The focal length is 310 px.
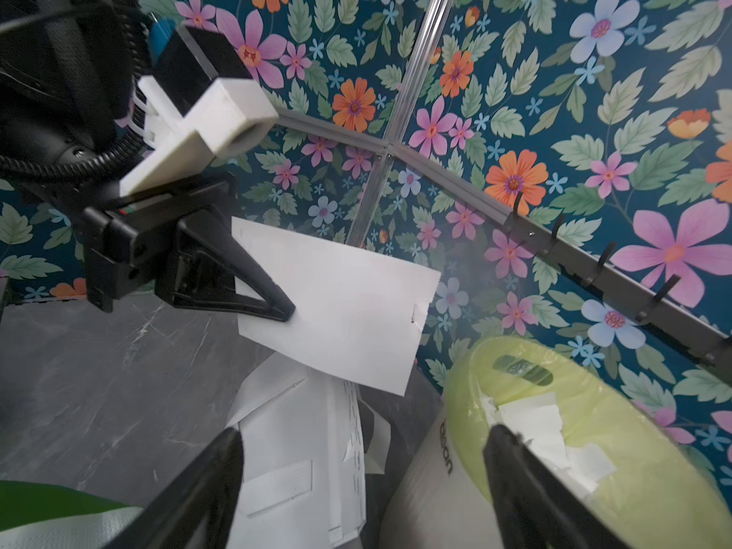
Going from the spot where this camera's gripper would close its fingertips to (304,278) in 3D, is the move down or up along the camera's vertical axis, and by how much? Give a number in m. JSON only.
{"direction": "up", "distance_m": 0.047}

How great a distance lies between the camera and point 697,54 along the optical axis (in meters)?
0.401

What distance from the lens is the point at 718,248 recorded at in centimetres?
40.3

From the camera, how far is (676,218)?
0.431 m

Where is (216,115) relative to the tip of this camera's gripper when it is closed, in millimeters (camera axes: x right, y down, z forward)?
(-66, -116, 40)

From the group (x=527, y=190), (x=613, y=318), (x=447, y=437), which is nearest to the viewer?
(x=447, y=437)

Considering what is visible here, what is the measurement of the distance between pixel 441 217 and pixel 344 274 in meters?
0.596

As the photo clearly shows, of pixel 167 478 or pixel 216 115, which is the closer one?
pixel 216 115

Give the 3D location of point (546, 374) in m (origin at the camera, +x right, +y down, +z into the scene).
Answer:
(0.247, 0.128, 0.435)

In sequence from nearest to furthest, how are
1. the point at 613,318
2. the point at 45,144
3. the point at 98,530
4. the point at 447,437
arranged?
the point at 45,144
the point at 98,530
the point at 447,437
the point at 613,318

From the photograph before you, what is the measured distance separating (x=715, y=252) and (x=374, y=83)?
2.144 feet

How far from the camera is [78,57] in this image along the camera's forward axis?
0.150 metres

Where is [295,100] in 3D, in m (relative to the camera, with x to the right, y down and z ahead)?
(-0.148, -0.342, 0.634)

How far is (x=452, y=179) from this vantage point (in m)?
0.684

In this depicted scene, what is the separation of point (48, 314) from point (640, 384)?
3.215ft

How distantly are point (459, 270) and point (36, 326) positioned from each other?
2.629 feet

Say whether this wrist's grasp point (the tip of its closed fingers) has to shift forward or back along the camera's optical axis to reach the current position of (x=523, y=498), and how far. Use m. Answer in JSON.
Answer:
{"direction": "back", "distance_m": 0.025}

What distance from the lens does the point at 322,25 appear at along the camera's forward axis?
1.916 ft

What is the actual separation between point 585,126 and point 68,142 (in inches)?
25.17

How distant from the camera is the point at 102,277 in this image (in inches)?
6.26

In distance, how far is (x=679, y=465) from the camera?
34.3 centimetres

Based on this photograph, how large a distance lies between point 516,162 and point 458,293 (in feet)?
0.911

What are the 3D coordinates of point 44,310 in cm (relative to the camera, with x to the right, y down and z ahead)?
(-57.6, 6.1, 53.0)

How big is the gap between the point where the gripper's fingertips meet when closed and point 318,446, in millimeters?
216

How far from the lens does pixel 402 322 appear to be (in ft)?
0.587

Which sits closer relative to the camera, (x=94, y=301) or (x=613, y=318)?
(x=94, y=301)

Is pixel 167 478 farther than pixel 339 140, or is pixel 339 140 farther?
pixel 339 140
